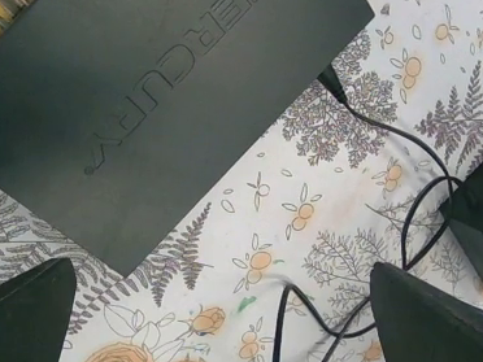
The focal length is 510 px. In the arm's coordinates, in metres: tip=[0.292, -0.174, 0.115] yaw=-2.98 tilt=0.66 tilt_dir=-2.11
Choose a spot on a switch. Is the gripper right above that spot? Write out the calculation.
Switch: at (146, 66)
Going straight down, the gripper lands at: (143, 196)
Error right in the image ≈ 0.003 m
Error up in the image ≈ 0.051 m
Image right, in the arm's axes = (cos(yaw), sin(yaw)) = (cos(-2.98), sin(-2.98)) = (-0.987, -0.161)
Image up, in the arm's axes = (-sin(yaw), cos(yaw)) = (0.161, -0.987)
Move = error right × image right + error up × image up = 0.003 × (-0.987, -0.161) + 0.051 × (0.161, -0.987) = (0.005, -0.051) m
Goal = tip + move = (0.292, -0.174) + (0.005, -0.051) = (0.297, -0.225) m
Length of the move = √(0.005² + (-0.051)²) = 0.051 m
Lined up (within 0.02 m)? 0.051 ≥ 0.02, so no
